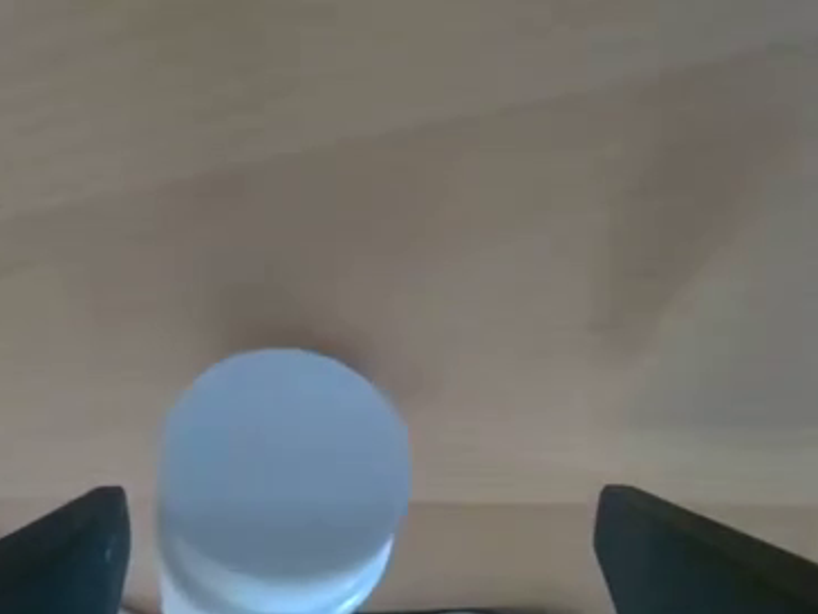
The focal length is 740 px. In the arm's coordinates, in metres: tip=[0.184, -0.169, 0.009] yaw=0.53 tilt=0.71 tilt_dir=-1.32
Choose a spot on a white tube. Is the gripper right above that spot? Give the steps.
White tube: at (283, 500)
Spot straight below the gripper: (374, 526)
Gap right in the picture ≈ -0.013 m
Gap up in the picture ≈ 0.008 m
Picture right, in the arm's axes = (cos(yaw), sin(yaw)) = (cos(0.53), sin(0.53)) = (0.863, 0.506)
Picture up, in the arm's axes = (-sin(yaw), cos(yaw)) = (-0.506, 0.863)
Move = gap right · picture right + gap up · picture up = -0.013 · (0.863, 0.506) + 0.008 · (-0.506, 0.863) = (-0.015, 0.000) m
Target = tip + move = (0.184, -0.169) + (-0.015, 0.000) = (0.169, -0.169) m
Distance to move = √((-0.015)² + 0.000²) = 0.015 m
Lined up (within 0.02 m)? 0.015 < 0.02, so yes
